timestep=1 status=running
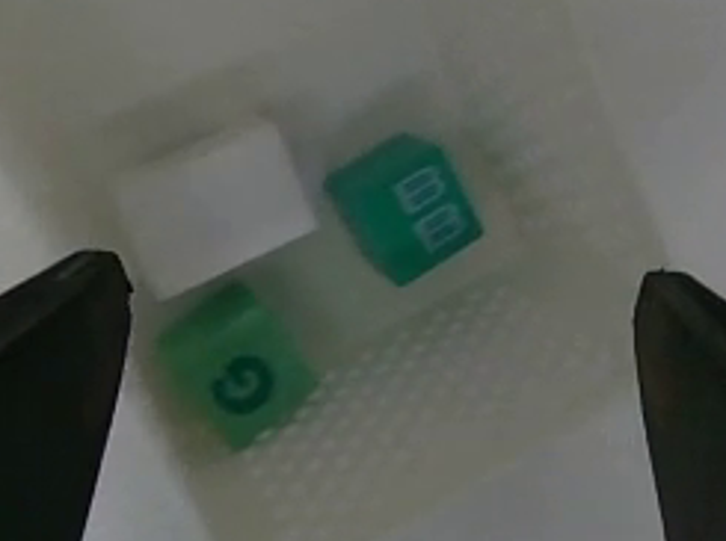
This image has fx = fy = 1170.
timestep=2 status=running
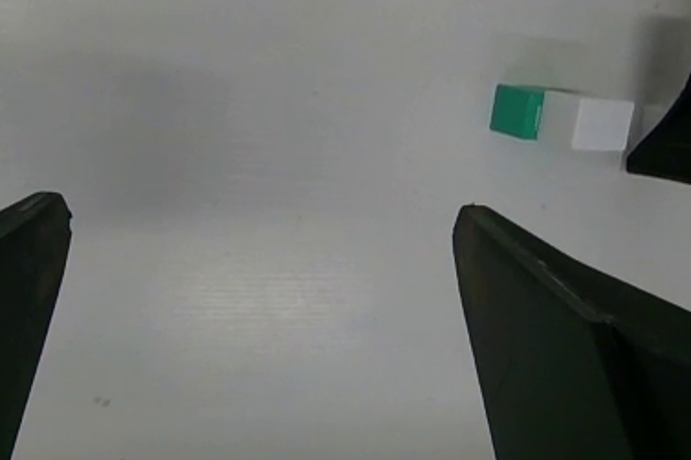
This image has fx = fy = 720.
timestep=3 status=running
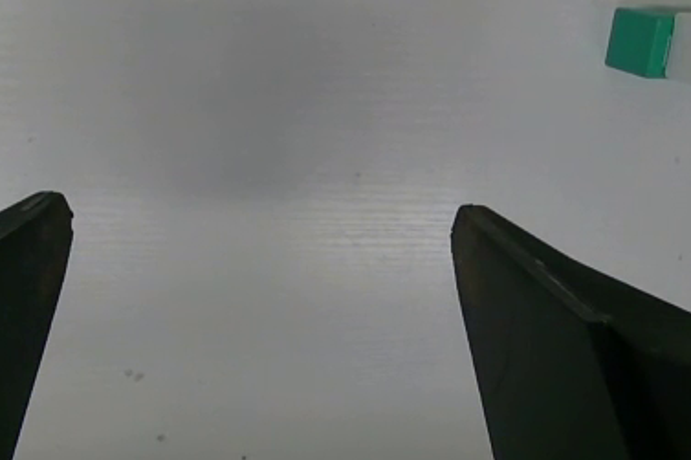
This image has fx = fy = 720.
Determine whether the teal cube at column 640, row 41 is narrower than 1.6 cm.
No.
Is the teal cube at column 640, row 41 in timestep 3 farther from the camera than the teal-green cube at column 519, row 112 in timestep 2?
No.
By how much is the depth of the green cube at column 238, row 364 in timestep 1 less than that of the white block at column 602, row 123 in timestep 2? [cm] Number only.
10.6
